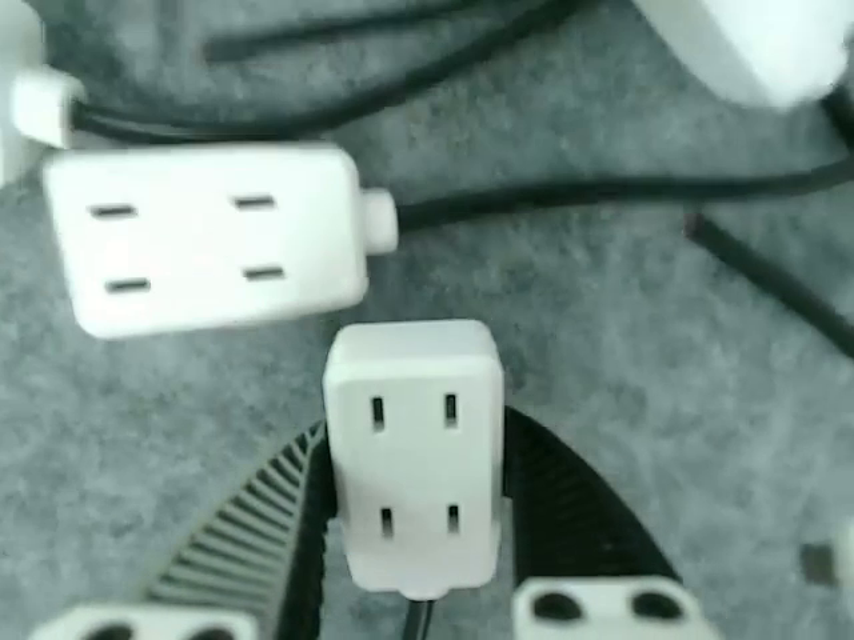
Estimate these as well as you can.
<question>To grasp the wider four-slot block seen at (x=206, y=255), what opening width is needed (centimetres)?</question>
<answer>roughly 3.1 cm</answer>
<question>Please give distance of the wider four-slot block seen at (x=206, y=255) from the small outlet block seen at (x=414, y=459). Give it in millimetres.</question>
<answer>roughly 49 mm</answer>
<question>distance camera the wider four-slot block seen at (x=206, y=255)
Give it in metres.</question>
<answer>roughly 0.101 m</answer>
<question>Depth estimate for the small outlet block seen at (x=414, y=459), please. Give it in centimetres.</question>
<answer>roughly 10.5 cm</answer>
